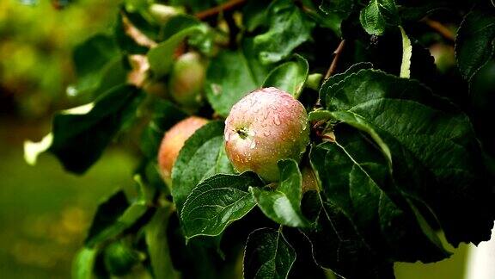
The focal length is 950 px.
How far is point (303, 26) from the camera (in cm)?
75.5
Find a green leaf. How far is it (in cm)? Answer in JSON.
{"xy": [423, 149], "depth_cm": 58.7}
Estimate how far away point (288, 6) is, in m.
0.763
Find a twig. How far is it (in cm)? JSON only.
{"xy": [335, 58], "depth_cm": 69.8}
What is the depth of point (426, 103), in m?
0.595
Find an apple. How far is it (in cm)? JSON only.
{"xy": [265, 132], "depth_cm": 62.9}
